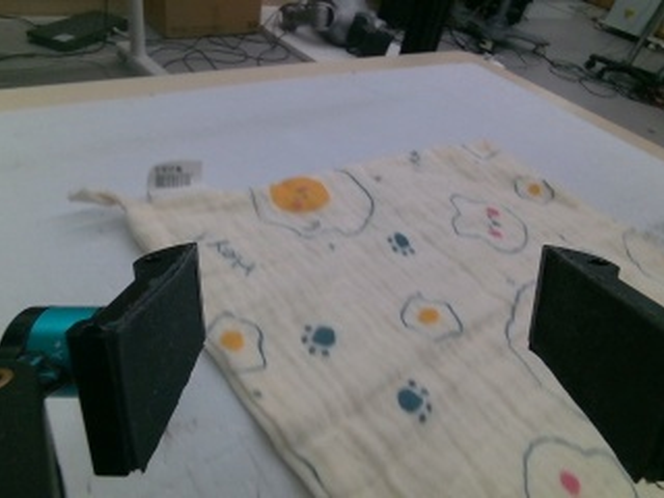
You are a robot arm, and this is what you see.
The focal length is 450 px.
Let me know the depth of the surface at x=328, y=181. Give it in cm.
About 29.0 cm.

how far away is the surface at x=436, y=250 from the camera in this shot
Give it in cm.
The surface at x=436, y=250 sits about 26.0 cm away.

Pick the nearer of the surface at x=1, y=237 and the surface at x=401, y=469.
The surface at x=401, y=469 is closest.

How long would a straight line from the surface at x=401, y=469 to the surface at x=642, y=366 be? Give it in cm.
~11.2 cm

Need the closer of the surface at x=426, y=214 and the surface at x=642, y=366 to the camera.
The surface at x=642, y=366 is closest.

